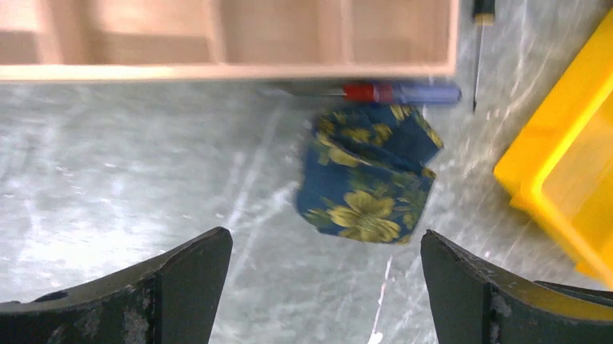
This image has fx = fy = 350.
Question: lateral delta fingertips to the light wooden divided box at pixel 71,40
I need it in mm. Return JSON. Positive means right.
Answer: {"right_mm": -154}

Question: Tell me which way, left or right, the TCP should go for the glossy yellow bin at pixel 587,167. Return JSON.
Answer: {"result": "right"}

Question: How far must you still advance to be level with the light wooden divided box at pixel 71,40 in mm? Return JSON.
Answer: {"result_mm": 117}

